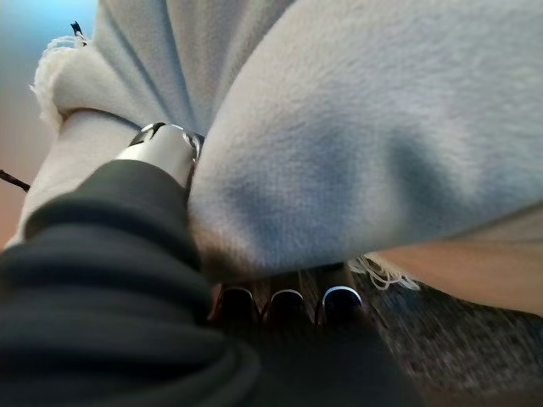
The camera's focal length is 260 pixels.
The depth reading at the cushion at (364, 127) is 2.5 in.
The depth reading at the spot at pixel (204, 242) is 3.0 in.
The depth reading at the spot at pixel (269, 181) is 2.8 in.
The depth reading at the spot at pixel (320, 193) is 2.8 in.
